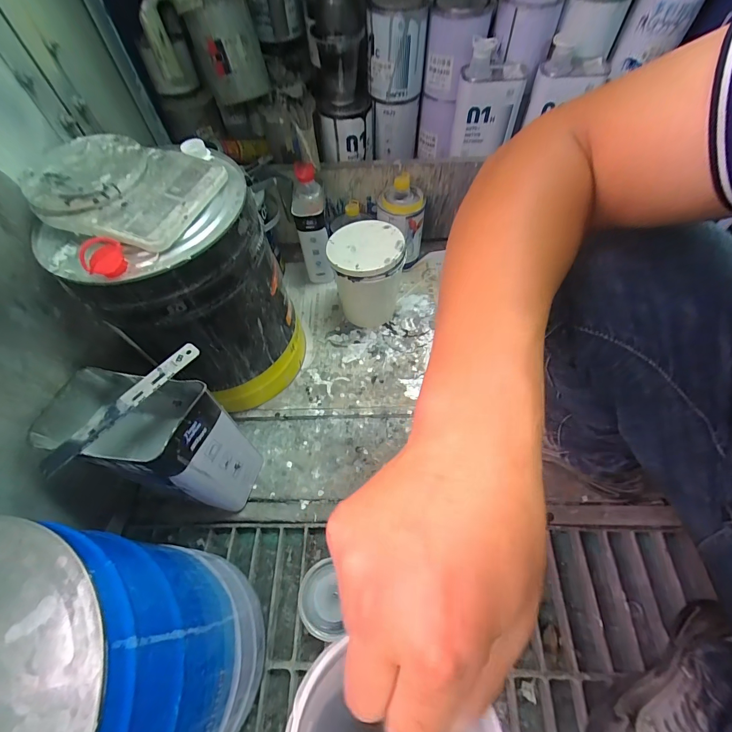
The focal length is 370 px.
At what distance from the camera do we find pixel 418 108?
2.473 ft

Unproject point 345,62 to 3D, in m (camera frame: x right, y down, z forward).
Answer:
(-0.037, -0.539, 0.648)

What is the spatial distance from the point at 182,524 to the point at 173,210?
0.499 metres

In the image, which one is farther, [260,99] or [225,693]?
[260,99]

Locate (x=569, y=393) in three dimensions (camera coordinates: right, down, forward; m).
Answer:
(0.207, 0.028, 0.372)

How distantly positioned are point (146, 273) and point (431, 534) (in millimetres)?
401

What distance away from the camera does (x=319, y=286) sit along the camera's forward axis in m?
0.879

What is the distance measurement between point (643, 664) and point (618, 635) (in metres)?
0.036

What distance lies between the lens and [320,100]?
0.728m

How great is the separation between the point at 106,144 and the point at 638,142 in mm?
542

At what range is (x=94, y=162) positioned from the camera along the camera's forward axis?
16.71 inches

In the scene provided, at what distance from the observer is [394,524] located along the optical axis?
0.144 meters

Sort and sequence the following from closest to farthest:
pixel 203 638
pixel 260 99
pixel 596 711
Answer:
pixel 203 638, pixel 596 711, pixel 260 99

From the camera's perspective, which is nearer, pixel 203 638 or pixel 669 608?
pixel 203 638

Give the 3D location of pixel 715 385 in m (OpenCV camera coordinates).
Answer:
(0.277, 0.015, 0.289)

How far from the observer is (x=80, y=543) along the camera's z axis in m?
0.286

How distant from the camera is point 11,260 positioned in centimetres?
41.8

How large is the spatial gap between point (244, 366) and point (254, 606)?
353mm

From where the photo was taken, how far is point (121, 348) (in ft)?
1.871

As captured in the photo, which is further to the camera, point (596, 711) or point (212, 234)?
point (596, 711)

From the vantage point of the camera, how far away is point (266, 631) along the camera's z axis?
1.772 feet

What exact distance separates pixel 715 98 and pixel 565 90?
1.799ft

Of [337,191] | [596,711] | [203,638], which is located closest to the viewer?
[203,638]
